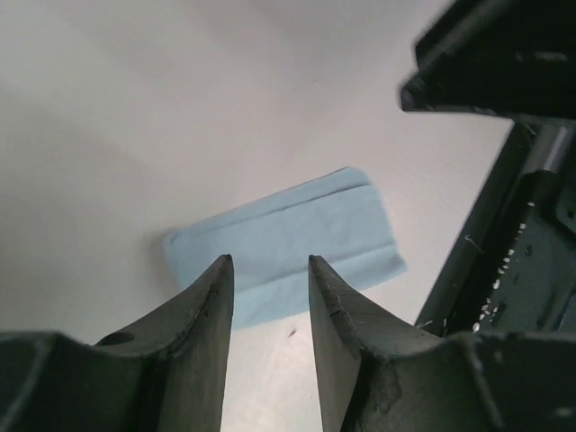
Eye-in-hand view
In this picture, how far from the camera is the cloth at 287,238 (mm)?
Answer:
approx. 228 mm
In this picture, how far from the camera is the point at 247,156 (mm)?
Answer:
approx. 225 mm
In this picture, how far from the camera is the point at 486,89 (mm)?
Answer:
approx. 148 mm
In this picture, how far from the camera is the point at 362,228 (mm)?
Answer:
approx. 244 mm
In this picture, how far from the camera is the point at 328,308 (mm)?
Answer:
approx. 93 mm
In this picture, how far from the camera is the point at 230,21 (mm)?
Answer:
approx. 229 mm
